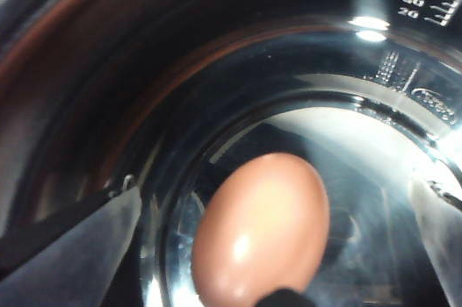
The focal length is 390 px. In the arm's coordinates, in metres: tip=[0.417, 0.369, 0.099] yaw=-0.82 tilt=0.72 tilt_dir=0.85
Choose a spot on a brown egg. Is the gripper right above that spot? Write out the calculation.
Brown egg: at (261, 235)
Going straight down, the gripper lands at: (278, 187)
Error right in the picture: about -0.004 m
Error up in the picture: about -0.016 m
Picture right, in the arm's axes = (cos(yaw), sin(yaw)) = (cos(-0.82), sin(-0.82)) = (0.682, -0.731)
Picture up, in the arm's axes = (-sin(yaw), cos(yaw)) = (0.731, 0.682)
Move = error right * picture right + error up * picture up = -0.004 * (0.682, -0.731) + (-0.016) * (0.731, 0.682) = (-0.014, -0.008) m
Goal = tip + move = (0.417, 0.369) + (-0.014, -0.008) = (0.403, 0.361) m
Length of the move = sqrt((-0.014)^2 + (-0.008)^2) = 0.016 m
Lined up (within 0.02 m)? 0.016 < 0.02, so yes
